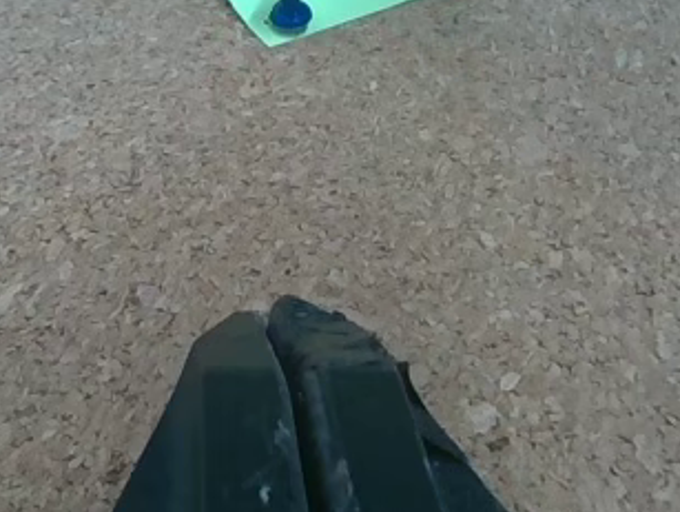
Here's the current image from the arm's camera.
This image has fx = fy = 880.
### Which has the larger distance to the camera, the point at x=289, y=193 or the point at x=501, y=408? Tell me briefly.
That's the point at x=289, y=193.

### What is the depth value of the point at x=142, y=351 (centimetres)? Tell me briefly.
Roughly 10.6 cm.

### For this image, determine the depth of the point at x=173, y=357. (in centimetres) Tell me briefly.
Around 10.6 cm.

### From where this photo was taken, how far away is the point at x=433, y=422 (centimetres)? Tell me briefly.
About 8.4 cm from the camera.

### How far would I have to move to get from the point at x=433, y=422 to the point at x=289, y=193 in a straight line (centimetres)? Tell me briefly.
Looks like 5.4 cm.

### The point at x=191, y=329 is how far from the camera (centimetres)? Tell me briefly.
I'd estimate 10.9 cm.

